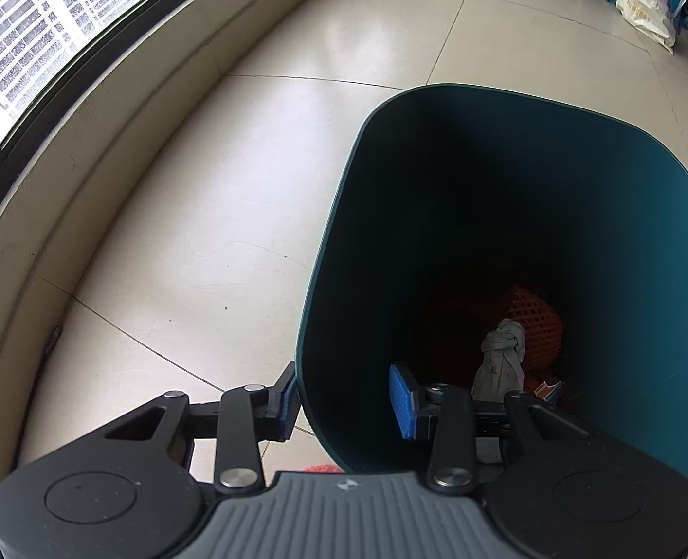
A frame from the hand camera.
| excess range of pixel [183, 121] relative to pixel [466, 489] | 62.6 cm |
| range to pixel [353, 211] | 17.8 cm |
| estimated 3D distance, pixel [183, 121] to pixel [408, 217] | 65.3 cm |
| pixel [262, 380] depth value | 43.2 cm |
